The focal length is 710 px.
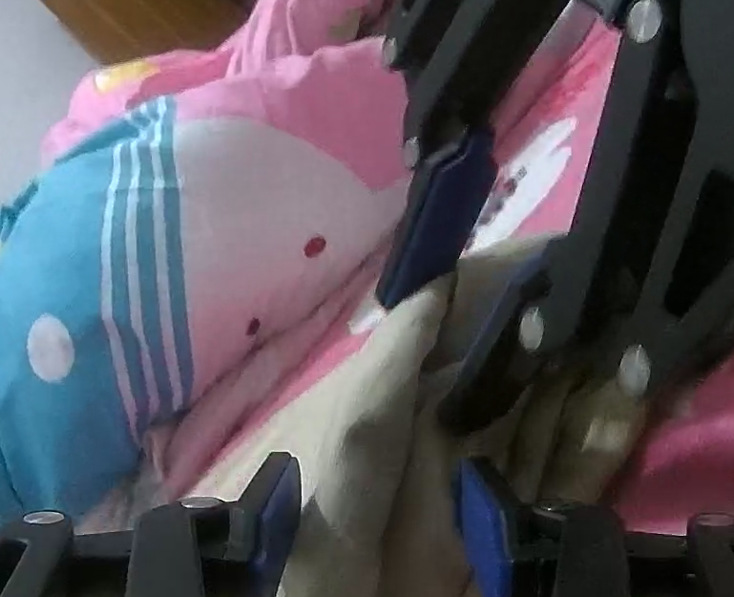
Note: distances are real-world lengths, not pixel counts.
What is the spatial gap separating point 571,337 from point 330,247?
0.499 meters

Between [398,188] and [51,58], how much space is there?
2.429 metres

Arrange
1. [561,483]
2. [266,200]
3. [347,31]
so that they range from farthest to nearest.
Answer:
1. [347,31]
2. [266,200]
3. [561,483]

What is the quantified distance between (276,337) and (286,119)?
19.6 cm

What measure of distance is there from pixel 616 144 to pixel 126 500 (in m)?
0.655

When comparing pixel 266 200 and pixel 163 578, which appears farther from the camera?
pixel 266 200

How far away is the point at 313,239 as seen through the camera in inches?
23.70

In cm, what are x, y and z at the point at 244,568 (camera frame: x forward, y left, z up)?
(10.3, 1.9, -4.1)

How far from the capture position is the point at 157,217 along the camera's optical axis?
57.1 cm

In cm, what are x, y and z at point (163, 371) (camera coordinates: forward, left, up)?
(60.8, 17.8, -6.3)

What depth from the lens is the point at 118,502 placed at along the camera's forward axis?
657 mm

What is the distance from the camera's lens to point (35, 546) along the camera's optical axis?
86 mm

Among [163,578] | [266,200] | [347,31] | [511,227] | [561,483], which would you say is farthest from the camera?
[347,31]

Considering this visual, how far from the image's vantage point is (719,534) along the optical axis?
0.090 m

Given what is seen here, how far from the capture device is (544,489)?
0.521 feet

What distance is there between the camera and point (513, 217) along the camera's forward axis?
17.73 inches

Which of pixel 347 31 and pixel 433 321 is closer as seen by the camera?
pixel 433 321

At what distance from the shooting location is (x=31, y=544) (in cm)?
8.6

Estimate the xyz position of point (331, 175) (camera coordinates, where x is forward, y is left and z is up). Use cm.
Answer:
(58.9, 2.9, 10.2)

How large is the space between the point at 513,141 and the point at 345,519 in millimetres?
556

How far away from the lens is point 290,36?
699 millimetres

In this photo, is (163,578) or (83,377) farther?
(83,377)

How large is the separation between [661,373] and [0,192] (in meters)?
2.757
